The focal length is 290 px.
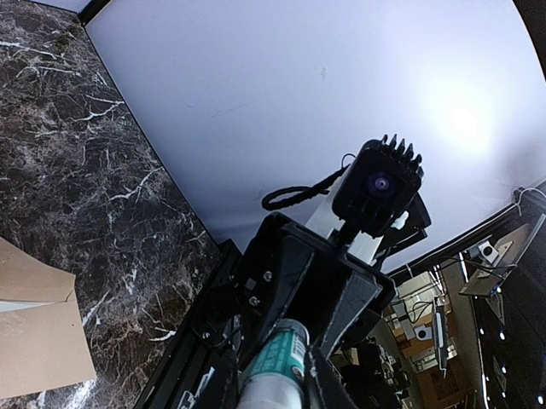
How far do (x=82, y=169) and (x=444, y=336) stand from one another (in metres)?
0.767

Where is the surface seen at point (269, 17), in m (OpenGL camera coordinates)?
(0.007, 0.406, -0.543)

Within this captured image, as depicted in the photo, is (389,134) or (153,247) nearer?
(153,247)

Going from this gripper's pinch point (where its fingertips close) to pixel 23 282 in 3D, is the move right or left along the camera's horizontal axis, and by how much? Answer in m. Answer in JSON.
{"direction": "left", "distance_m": 0.259}

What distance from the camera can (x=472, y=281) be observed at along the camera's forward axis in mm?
658

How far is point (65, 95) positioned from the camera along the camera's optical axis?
0.404 metres

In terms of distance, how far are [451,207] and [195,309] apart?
61.3cm

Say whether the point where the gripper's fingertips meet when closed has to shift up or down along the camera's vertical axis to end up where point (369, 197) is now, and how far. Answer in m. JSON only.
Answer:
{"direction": "up", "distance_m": 0.058}

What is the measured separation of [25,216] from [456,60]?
0.816 m

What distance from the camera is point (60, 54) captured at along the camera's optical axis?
1.381ft

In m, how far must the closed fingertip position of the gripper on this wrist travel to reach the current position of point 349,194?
0.100

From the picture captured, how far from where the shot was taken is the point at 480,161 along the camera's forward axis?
0.563 metres

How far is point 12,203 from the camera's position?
25.4cm

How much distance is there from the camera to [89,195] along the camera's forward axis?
380 mm

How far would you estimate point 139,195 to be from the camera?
19.21 inches

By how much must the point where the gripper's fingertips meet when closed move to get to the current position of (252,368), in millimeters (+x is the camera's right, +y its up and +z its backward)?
(-7, -5, -3)

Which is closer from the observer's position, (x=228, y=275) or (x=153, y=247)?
(x=153, y=247)

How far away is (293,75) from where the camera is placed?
1.899 feet

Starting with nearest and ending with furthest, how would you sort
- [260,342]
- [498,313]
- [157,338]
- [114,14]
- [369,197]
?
[260,342] → [369,197] → [157,338] → [114,14] → [498,313]

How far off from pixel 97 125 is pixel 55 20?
0.967ft

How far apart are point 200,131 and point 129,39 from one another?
31.6cm

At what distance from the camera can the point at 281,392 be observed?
0.074 metres

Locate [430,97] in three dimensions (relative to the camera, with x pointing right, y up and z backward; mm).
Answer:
(359, 236, -541)

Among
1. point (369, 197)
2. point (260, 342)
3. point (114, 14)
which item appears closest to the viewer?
point (260, 342)

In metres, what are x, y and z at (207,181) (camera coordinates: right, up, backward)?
(-0.137, 0.058, -0.680)

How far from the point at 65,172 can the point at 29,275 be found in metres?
0.170

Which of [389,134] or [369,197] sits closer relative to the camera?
[369,197]
